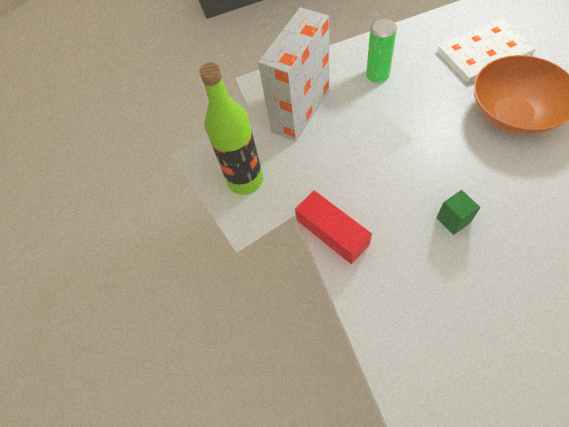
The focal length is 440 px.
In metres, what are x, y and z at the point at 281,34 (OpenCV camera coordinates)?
(-0.006, -0.331, 0.803)

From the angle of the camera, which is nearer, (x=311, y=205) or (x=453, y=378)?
(x=453, y=378)

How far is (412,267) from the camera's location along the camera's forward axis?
2.565ft

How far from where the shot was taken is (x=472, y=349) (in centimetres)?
70.9

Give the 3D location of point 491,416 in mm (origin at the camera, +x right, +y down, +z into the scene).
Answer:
(313, 307, 662)

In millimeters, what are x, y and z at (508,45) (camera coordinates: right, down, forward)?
(500, -376, 977)

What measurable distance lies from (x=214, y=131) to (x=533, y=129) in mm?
588

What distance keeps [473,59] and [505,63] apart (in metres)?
0.077

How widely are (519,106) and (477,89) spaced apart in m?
0.101

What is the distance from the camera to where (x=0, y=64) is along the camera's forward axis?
2313mm

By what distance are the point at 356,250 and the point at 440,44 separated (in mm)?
562

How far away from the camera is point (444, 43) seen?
1.000m

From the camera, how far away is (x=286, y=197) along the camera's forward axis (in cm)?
87.3

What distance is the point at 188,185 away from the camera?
183.9 centimetres

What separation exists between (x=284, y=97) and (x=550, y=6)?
73.1 centimetres

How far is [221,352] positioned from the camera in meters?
1.504

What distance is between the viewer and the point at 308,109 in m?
0.921

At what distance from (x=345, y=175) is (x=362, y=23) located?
159.5 cm

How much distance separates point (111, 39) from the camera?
2319mm
